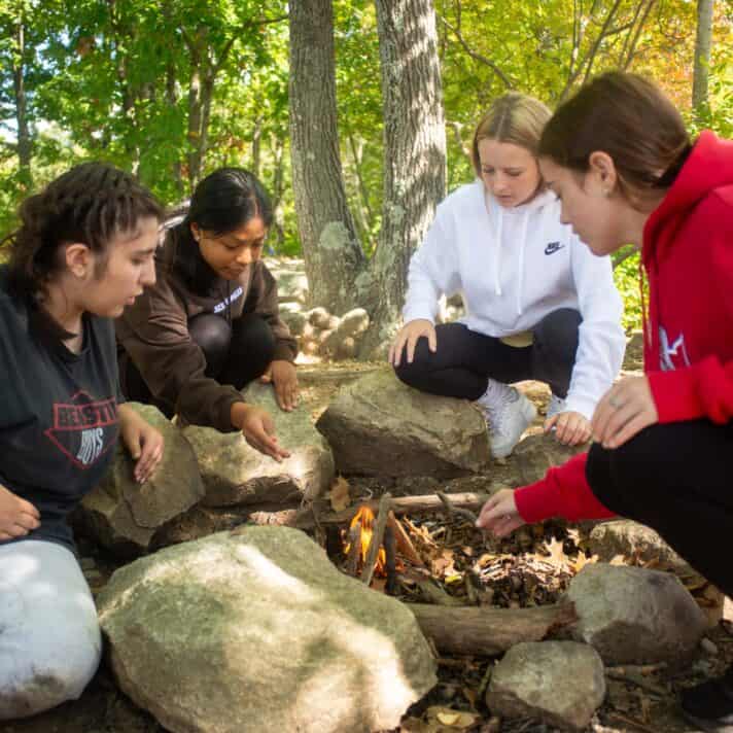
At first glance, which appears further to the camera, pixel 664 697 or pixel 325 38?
pixel 325 38

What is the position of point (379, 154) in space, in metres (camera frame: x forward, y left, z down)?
(18.31, -0.30, -4.90)

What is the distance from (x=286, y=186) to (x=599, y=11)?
13784 mm

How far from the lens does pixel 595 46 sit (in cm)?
619

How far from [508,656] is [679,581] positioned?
0.62 meters

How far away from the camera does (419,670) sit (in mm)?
1926

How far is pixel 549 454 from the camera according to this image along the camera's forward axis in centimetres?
305

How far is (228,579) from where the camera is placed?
2.04 meters

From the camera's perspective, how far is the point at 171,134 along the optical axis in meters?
7.46

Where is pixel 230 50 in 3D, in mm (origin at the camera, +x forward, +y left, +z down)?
(9453, 1630, -3772)

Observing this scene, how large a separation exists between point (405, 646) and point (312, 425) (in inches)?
57.1

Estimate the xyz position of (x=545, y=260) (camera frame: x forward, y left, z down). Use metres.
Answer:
(3.20, -0.72, -0.43)

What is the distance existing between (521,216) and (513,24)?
23.1ft

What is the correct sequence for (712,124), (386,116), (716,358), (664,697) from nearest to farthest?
(716,358)
(664,697)
(386,116)
(712,124)

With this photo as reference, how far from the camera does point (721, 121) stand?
7.04m

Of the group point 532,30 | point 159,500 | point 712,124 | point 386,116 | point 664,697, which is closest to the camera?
point 664,697

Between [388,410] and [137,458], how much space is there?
1.10 meters

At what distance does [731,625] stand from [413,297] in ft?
5.79

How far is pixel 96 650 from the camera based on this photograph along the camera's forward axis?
6.46 ft

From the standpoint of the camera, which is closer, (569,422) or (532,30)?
(569,422)

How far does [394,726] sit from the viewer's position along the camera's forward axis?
187cm

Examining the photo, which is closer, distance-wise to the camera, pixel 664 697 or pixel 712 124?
pixel 664 697

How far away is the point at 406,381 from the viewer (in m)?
3.38
